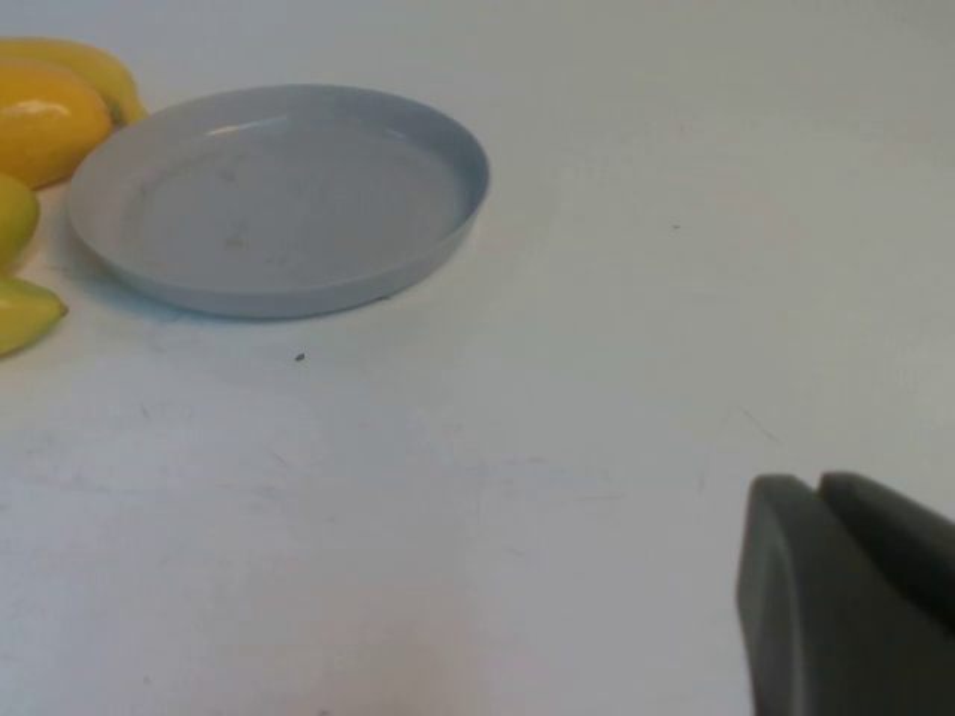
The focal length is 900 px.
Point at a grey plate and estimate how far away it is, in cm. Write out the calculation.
Location: (285, 196)
Opposite edges: (68, 220), (487, 185)
Size in the image = √((487 - 68)² + (220 - 185)²) = 420 px
Actual size ≈ 19.0 cm
Distance from the camera = focal length × actual size / size in the image = 900 × 19.0 / 420 = 40.7 cm
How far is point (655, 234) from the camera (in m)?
0.43
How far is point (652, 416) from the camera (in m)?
0.34
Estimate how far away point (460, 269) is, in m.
0.41
